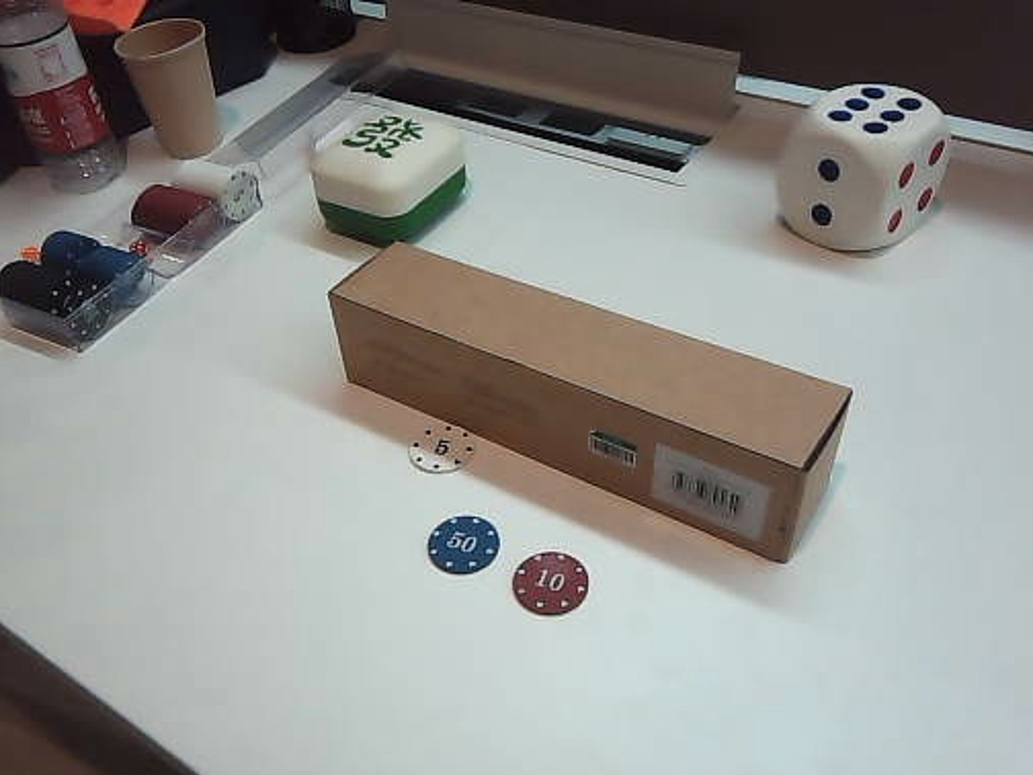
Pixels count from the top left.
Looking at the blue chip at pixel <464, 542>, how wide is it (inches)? 1.5 inches.
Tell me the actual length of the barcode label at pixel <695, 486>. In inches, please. 2.3 inches.
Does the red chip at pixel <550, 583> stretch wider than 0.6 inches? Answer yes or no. Yes.
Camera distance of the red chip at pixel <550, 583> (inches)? 18.6 inches.
